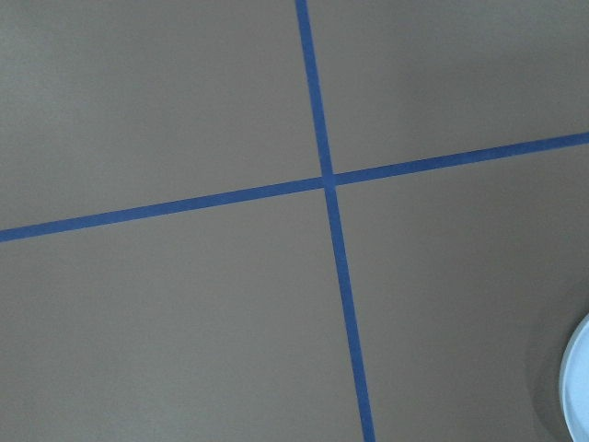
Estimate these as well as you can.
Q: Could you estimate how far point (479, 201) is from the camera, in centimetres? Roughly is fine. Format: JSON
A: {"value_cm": 39}
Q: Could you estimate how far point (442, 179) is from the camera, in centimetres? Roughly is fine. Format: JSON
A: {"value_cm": 39}
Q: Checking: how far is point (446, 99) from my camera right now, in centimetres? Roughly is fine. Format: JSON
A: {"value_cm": 39}
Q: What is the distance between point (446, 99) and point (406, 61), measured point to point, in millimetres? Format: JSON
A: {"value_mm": 48}
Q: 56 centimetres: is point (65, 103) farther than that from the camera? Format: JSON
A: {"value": false}
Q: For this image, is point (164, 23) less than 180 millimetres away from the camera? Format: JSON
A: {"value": false}
